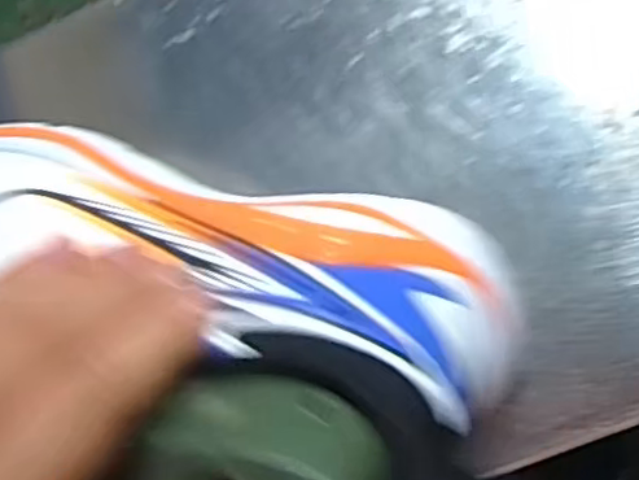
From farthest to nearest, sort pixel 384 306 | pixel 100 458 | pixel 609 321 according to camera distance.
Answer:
pixel 609 321, pixel 384 306, pixel 100 458

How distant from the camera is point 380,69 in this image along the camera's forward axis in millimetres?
326

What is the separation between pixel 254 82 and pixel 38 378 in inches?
6.74

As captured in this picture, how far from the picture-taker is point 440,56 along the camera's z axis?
320 mm

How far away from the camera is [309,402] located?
0.225m

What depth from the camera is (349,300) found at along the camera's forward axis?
244mm

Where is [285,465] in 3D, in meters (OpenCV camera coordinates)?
(-0.007, 0.055, 0.206)

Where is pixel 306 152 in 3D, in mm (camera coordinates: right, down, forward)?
(-4, -35, 333)

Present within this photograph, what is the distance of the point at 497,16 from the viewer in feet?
1.026

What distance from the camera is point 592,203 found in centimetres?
30.1

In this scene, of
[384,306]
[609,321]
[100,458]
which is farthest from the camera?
[609,321]

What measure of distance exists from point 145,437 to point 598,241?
0.179m

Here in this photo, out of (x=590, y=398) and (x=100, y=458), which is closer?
(x=100, y=458)

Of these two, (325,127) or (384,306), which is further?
(325,127)

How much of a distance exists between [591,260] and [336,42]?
5.20 inches

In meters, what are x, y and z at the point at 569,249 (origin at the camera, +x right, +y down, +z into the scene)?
(0.095, 0.004, 0.304)

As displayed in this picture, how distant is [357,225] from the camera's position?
0.269 meters

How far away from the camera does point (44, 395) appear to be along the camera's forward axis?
201mm

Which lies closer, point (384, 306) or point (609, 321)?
point (384, 306)

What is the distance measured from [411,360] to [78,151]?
142 mm

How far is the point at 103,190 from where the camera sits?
285 mm

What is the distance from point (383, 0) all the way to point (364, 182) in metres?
0.072

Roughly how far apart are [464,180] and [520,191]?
0.072 ft
